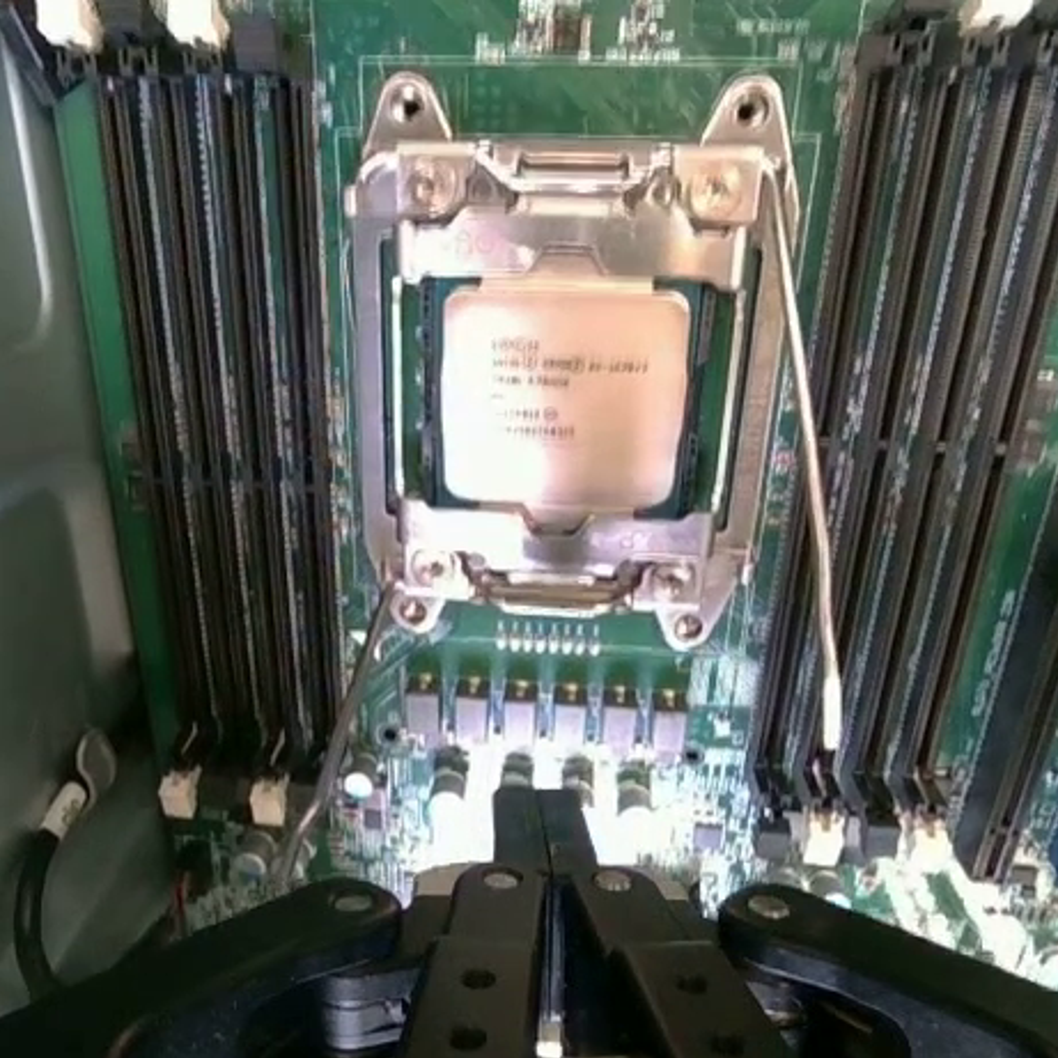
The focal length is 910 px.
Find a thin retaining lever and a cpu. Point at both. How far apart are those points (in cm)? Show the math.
Thin retaining lever: at (811, 460), depth ≈ 16.1 cm
Cpu: at (561, 398), depth ≈ 15.9 cm
Gap in the image plane ≈ 4.6 cm
Depth gap = 16.1 − 15.9 = 0.2 cm
Distance = √(gap in the image plane² + depth gap²) = √(4.6² + 0.2²) = 4.6 cm
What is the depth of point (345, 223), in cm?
15.8
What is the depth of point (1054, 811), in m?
0.192
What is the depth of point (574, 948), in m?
0.107
